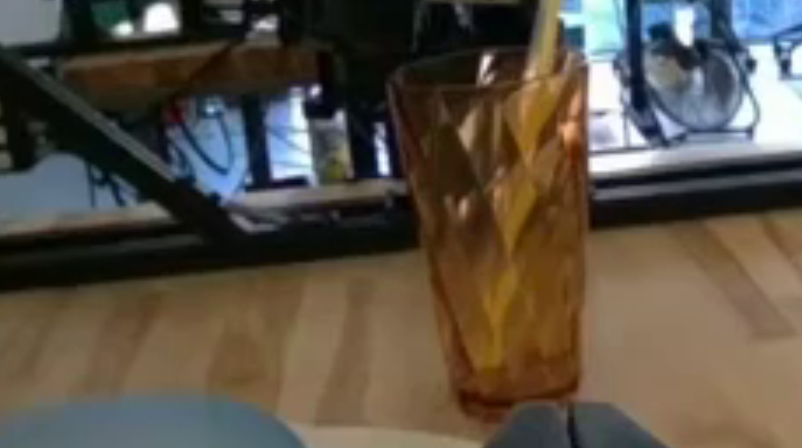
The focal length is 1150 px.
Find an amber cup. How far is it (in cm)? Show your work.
Position in the image: (495, 141)
Edges: (420, 244), (587, 218)
Size in pixels = sqrt((587 - 420)**2 + (244 - 218)**2) = 169 px
Actual size ~ 7.4 cm
Distance = focal length * actual size / size in pixels = 1150 * 7.4 / 169 = 50.4 cm
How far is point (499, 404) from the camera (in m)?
0.523
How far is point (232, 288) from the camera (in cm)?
72.4
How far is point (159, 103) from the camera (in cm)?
176.5
